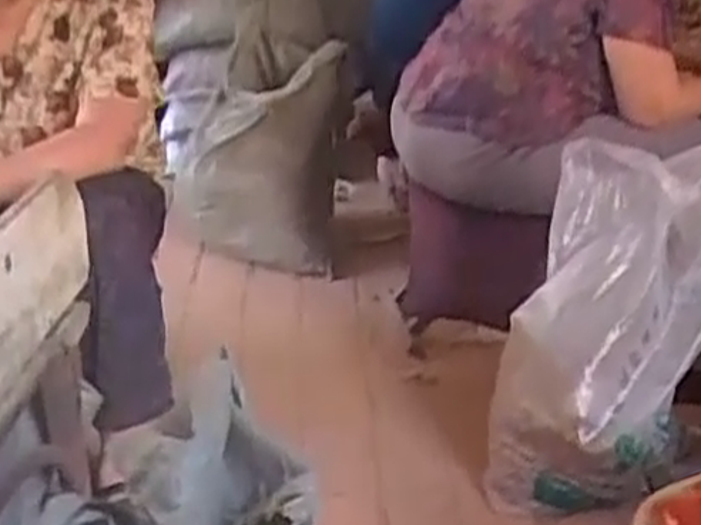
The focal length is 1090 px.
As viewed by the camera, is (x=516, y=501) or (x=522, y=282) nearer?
(x=516, y=501)

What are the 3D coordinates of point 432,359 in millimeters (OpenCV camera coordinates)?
(155, 184, 2056)

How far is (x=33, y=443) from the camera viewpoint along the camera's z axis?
49.16 inches

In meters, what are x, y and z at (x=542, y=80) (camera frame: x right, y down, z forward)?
(0.350, -0.333, 1.972)

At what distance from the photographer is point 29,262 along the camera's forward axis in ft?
3.702

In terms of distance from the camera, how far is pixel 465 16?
6.636ft

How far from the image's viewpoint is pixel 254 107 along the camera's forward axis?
2435mm

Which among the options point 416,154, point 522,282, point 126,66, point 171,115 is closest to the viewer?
point 126,66

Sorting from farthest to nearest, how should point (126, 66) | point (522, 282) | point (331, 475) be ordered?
1. point (522, 282)
2. point (331, 475)
3. point (126, 66)

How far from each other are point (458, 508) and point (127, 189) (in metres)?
0.692

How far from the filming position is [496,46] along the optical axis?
1947 millimetres

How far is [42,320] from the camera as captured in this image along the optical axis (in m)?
1.164

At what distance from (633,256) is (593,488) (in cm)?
34.0

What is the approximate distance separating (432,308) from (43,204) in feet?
3.468

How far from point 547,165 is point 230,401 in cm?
128.1

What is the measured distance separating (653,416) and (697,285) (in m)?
0.204

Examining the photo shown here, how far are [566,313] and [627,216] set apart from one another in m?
0.171

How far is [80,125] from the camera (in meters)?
1.489

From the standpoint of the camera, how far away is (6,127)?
150.3 centimetres

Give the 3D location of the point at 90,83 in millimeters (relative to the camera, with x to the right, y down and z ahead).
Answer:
(-339, -234, 1435)

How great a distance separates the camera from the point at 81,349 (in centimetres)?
129.6

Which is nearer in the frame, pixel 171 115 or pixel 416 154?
pixel 416 154

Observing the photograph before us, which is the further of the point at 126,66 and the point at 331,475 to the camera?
the point at 331,475
